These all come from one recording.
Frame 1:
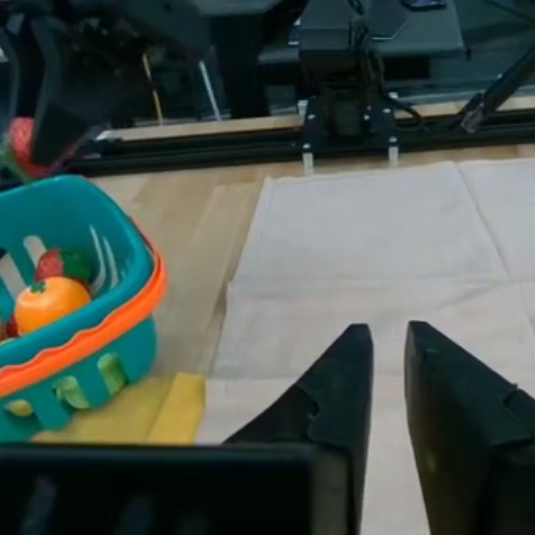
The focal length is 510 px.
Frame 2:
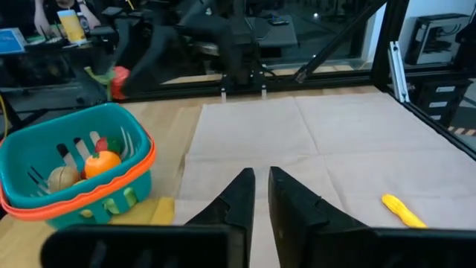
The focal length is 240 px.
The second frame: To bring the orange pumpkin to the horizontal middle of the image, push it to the right.
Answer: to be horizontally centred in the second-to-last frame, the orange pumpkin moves right.
